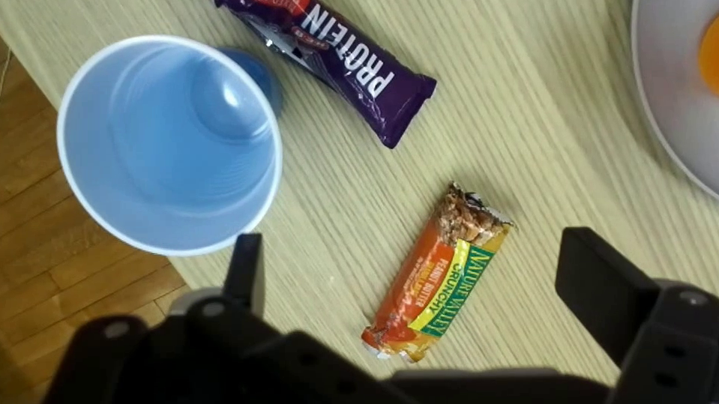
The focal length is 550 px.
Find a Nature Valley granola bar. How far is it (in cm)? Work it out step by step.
Position in the image: (438, 279)
Endpoints: (386, 356), (482, 204)
Size in the image = √((482 - 386)² + (356 - 204)²) = 180 px
Physical size ≈ 11.7 cm
Distance from the camera = focal length × physical size / size in the image = 550 × 11.7 / 180 = 35.8 cm
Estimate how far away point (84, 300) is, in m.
1.316
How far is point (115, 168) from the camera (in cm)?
25.5
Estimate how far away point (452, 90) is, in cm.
31.8
